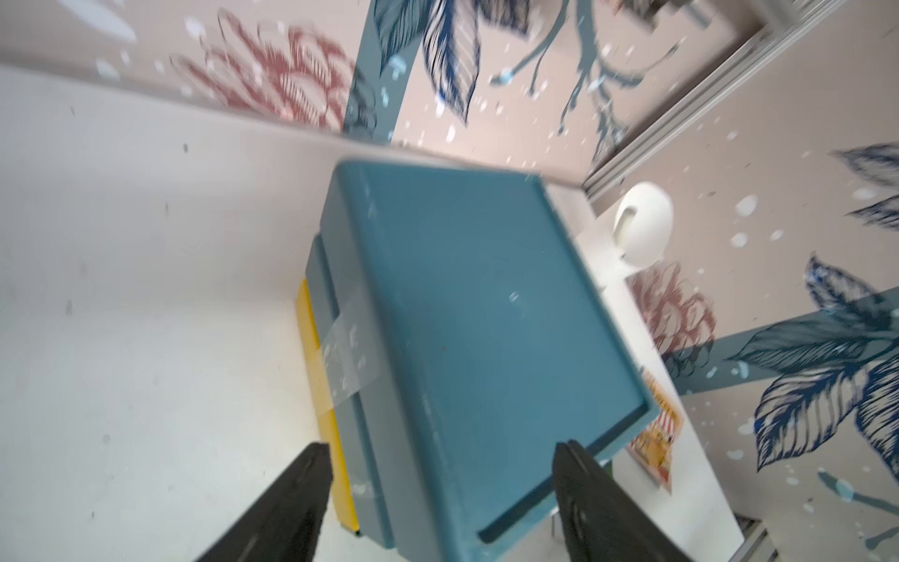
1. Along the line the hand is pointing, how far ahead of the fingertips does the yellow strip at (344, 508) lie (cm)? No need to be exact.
9 centimeters
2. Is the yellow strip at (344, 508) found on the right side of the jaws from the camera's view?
no
